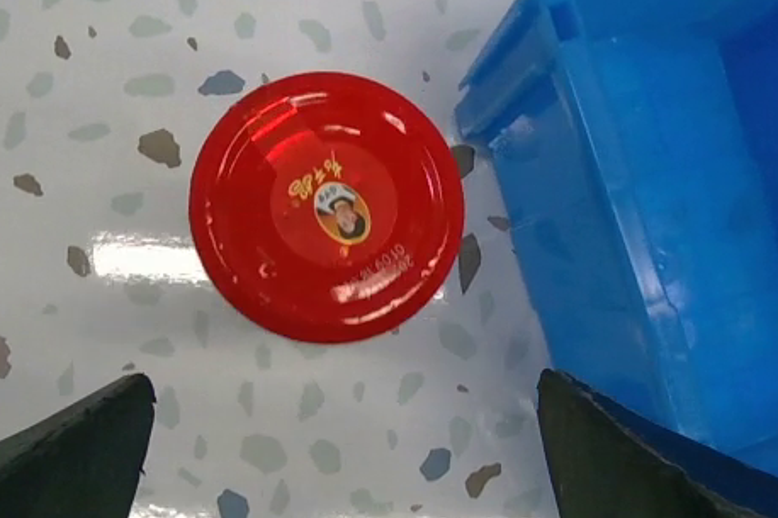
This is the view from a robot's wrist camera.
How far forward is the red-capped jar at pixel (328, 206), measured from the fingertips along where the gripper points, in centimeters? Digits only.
3.5
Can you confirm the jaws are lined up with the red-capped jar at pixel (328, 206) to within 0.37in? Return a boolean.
False
